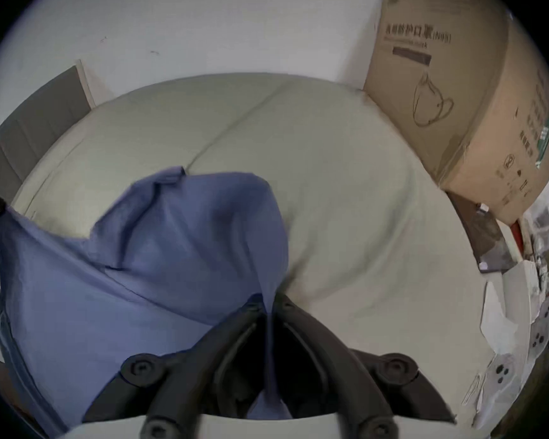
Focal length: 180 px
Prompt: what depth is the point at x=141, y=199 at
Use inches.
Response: 6.2

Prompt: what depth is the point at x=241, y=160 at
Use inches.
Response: 8.3

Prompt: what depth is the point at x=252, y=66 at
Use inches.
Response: 21.9

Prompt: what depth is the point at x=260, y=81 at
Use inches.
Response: 18.2

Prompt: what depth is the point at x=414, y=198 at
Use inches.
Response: 8.1

